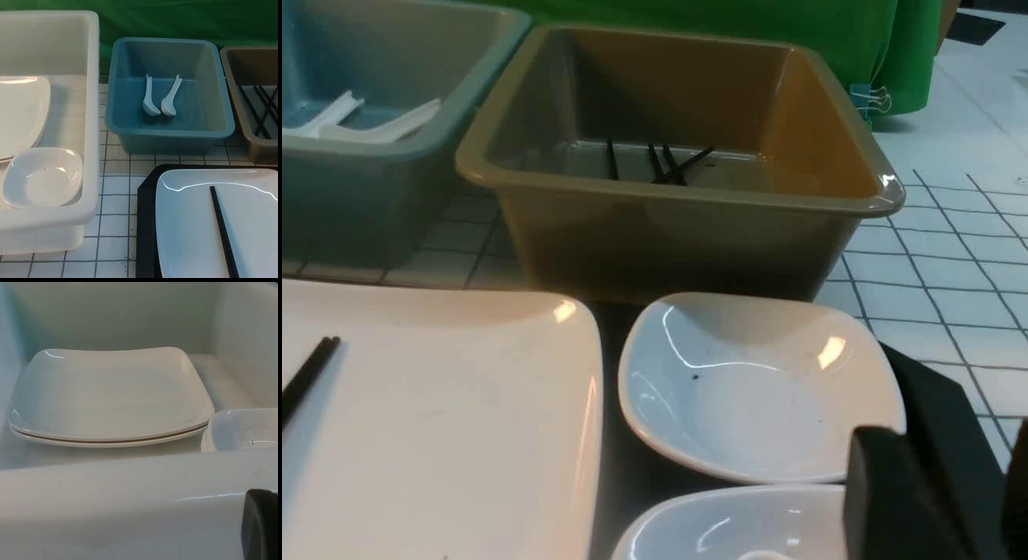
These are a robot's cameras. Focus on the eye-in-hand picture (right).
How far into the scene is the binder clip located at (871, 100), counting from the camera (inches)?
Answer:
About 26.2 inches from the camera.
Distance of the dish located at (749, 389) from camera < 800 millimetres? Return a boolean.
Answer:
true
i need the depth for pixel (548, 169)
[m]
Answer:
It's about 0.518 metres away.
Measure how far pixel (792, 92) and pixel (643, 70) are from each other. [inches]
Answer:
Around 5.0 inches.
